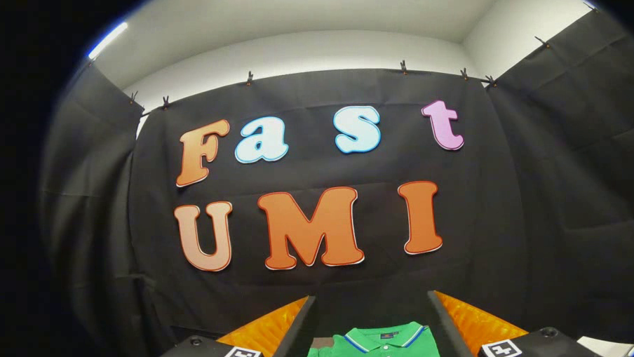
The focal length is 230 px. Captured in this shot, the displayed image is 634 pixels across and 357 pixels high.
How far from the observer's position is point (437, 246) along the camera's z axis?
77.0cm

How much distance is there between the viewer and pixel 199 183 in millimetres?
969

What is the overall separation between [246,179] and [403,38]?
1556mm

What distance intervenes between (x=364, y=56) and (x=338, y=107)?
0.588m

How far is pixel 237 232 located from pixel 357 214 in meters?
0.505

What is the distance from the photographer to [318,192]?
887 millimetres

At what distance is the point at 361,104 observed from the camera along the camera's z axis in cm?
99.6

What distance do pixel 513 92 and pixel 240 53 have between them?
5.669 ft

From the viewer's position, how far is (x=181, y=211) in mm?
942

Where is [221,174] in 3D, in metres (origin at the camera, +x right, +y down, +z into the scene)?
(-0.438, -0.031, 0.966)

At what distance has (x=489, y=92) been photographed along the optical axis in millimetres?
928

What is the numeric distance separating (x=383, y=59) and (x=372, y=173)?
3.010ft

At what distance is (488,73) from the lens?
1095 mm

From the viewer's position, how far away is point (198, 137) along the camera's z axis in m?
1.041

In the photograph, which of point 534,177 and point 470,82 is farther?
point 470,82

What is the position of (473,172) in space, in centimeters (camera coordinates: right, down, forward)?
(69.1, -4.5, 83.6)

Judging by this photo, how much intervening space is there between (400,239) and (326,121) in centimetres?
65.2

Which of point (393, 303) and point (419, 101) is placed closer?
point (393, 303)

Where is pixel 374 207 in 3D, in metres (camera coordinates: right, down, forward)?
(0.221, 0.127, 0.845)

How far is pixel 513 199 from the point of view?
0.761 m
